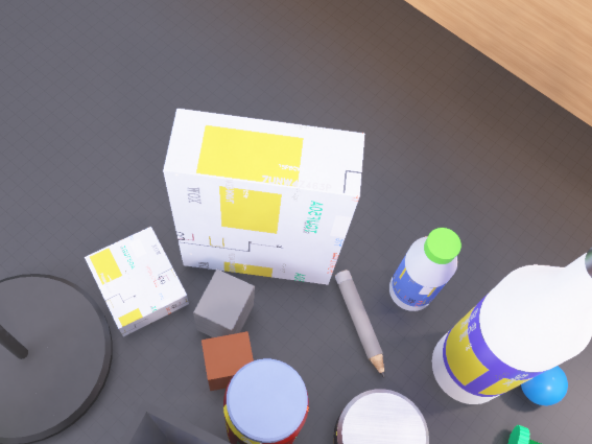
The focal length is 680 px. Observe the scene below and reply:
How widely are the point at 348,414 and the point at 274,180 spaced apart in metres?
0.24

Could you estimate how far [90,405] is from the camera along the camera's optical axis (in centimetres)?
63.4

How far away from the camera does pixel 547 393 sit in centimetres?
64.4

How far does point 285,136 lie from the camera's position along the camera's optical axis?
0.54 metres

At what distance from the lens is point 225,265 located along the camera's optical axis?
27.36 inches

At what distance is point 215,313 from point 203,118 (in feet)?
0.61

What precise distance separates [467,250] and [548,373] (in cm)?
15.6

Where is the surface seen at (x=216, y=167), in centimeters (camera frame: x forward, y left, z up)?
(52.5, 6.1, 4.2)

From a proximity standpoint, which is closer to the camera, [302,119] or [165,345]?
[165,345]

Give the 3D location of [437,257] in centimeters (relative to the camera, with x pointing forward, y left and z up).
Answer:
(59.6, -12.4, -3.1)

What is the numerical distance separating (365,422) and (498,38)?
48.3 cm

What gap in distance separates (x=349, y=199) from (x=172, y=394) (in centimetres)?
27.4

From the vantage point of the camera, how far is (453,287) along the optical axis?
72.1 centimetres

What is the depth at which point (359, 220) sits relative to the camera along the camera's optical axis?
0.74 meters

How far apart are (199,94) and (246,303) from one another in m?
0.28

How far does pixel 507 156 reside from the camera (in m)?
0.79

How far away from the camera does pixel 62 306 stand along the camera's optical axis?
0.66 metres

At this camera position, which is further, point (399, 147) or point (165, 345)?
point (399, 147)

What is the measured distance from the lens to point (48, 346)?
2.119 ft

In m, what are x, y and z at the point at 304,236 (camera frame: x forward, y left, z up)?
(0.605, -0.007, -0.013)
